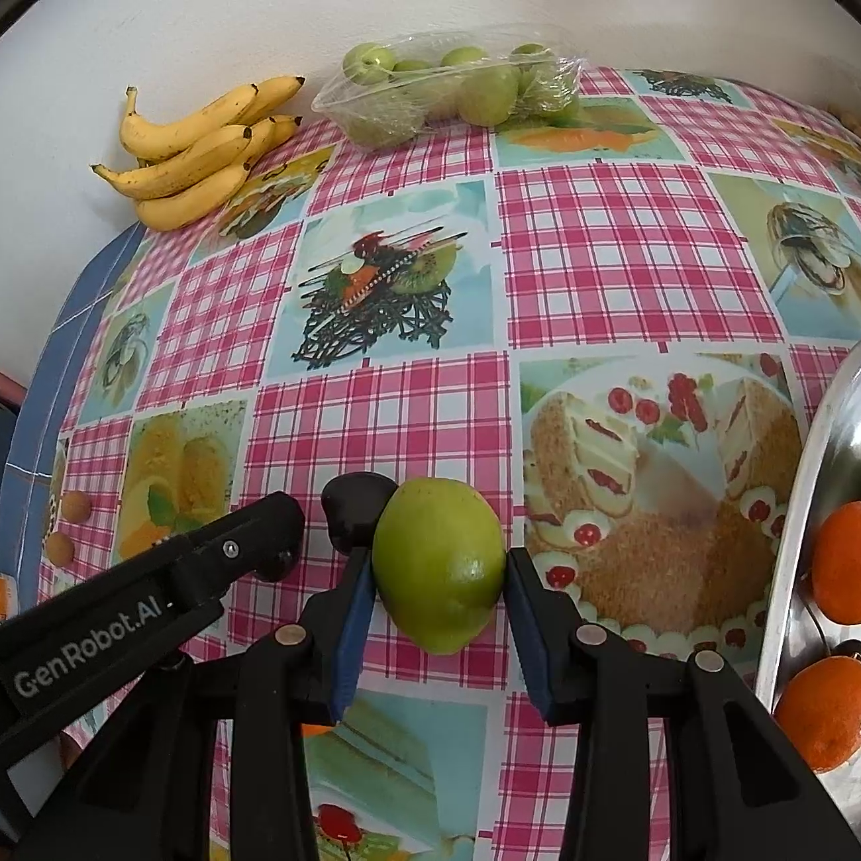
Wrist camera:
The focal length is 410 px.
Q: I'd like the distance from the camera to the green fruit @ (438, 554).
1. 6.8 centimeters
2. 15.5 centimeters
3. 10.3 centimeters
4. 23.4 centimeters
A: 3.
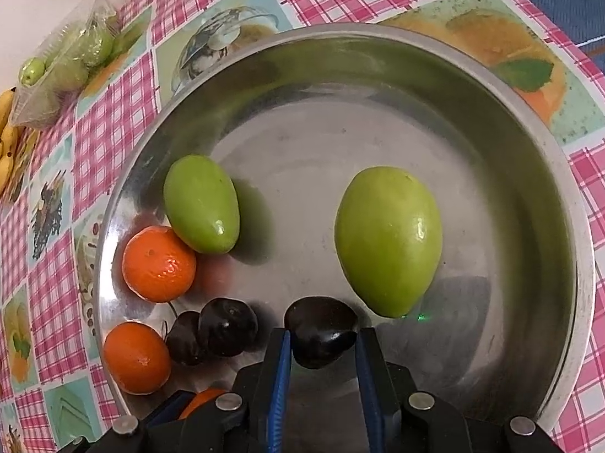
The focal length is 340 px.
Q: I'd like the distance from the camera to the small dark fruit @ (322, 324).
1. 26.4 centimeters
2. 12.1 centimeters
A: 2.
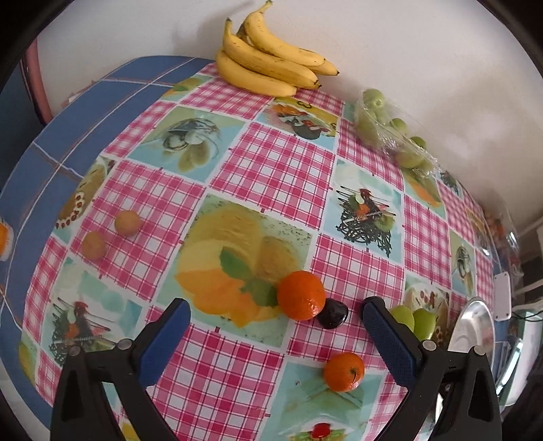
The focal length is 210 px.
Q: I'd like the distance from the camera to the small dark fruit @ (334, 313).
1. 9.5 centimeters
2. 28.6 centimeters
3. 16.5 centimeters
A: 3.
